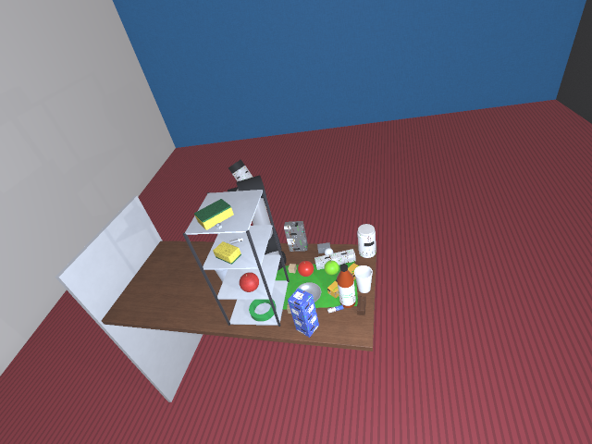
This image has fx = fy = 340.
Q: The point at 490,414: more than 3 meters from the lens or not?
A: No
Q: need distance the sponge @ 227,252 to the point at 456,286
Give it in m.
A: 1.86 meters
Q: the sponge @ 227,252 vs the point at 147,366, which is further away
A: The point at 147,366
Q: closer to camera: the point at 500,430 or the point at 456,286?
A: The point at 500,430
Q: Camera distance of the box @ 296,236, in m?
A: 1.65 meters
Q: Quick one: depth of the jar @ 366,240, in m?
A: 1.52 meters
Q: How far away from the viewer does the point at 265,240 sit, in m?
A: 1.28 meters
